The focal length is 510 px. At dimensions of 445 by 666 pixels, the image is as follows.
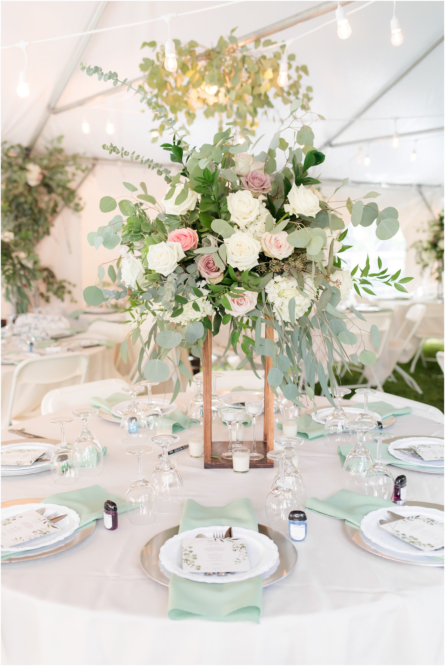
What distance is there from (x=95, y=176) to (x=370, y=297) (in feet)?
18.3

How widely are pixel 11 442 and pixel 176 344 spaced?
888 mm

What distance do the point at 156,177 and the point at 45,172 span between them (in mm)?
2325

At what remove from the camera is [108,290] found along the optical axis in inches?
55.0

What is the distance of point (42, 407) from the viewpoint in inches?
96.9

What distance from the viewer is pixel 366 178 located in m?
9.95

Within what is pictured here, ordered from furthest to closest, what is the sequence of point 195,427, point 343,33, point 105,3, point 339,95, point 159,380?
point 339,95 → point 105,3 → point 343,33 → point 195,427 → point 159,380

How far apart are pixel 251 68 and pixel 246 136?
3127mm

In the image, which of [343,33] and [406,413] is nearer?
[406,413]

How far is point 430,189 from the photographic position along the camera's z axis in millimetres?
11016

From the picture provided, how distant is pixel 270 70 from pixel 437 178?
7598 millimetres

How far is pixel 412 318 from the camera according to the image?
6.18m

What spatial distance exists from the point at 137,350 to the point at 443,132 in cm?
626

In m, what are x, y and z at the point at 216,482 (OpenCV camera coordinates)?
(-0.02, 0.45, 1.53)

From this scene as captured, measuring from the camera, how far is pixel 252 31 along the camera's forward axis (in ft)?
15.3

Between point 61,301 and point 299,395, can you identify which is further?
point 61,301

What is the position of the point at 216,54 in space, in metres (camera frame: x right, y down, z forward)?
(-0.05, -2.21, 4.03)

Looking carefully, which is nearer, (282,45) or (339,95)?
(282,45)

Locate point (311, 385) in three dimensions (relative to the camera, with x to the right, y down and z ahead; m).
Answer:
(0.26, 0.15, 1.47)

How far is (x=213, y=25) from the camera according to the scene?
4574 mm

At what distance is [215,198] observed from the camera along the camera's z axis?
1383 mm

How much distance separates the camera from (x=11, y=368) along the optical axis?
3305mm

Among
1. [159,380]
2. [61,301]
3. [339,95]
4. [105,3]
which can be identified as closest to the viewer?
[159,380]
